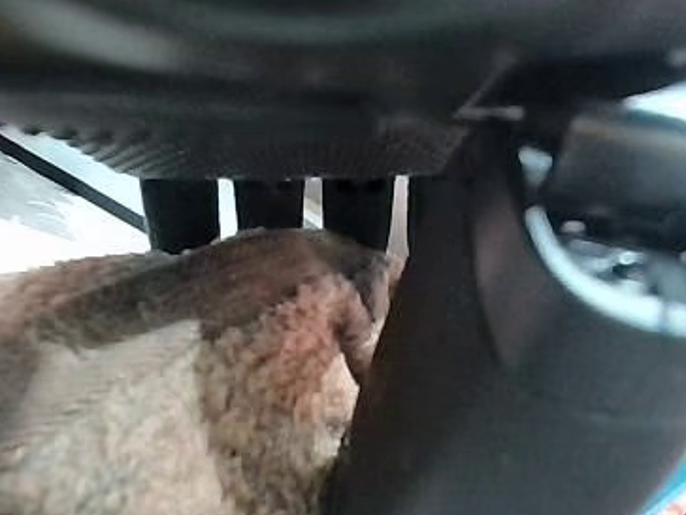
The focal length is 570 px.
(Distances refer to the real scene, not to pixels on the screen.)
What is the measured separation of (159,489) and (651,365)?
6.0cm

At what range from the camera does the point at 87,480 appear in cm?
6.8

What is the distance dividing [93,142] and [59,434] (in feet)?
0.121

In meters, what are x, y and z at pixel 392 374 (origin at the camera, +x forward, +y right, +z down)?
(0.069, 0.006, 0.014)

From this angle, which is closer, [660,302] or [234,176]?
[660,302]

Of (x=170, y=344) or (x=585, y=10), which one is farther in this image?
(x=170, y=344)

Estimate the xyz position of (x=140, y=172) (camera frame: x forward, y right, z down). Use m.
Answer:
(0.078, -0.028, -0.012)

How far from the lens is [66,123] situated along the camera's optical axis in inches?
2.47

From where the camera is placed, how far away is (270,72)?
0.184 feet

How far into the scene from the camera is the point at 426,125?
6.3 centimetres

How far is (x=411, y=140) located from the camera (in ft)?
0.216

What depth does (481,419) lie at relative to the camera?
6.1 centimetres

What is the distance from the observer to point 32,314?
0.075 m

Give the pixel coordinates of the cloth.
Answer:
(2,491)

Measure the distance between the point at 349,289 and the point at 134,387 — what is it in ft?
0.124

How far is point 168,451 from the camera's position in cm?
7.2

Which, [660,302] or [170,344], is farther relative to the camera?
[170,344]
